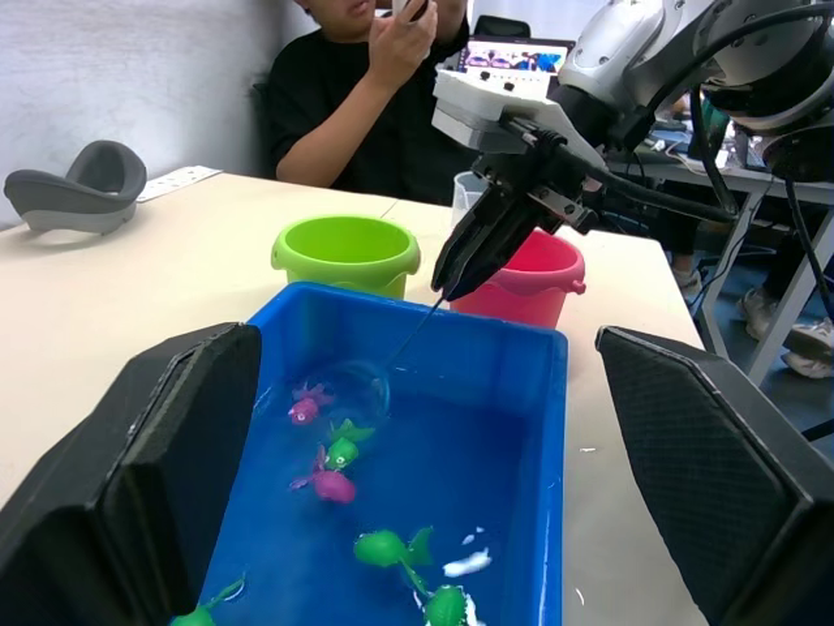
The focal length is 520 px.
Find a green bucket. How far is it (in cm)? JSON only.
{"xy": [345, 252], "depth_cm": 47.4}
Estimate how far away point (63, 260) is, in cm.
56.0
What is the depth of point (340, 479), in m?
0.278
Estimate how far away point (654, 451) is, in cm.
7.8
